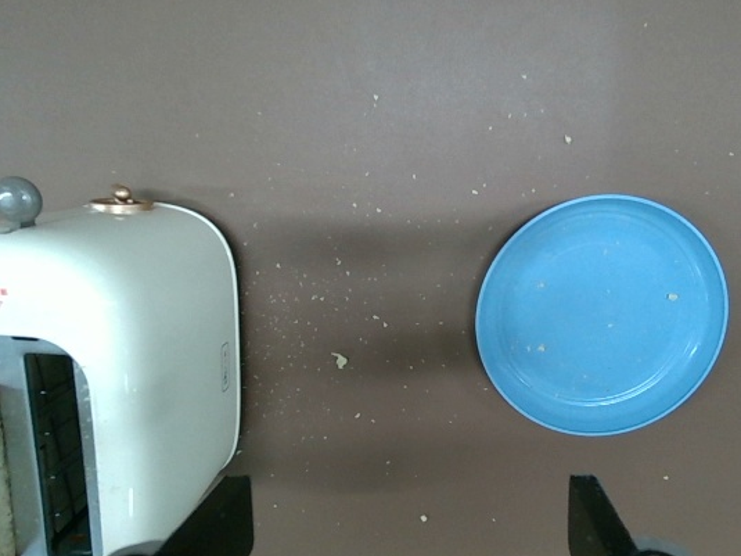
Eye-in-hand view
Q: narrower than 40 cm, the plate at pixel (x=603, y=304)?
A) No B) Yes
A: B)
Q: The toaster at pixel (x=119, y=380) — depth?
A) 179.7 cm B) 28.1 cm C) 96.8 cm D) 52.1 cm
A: B)
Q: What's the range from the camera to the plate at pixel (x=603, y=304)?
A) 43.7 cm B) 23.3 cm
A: A)
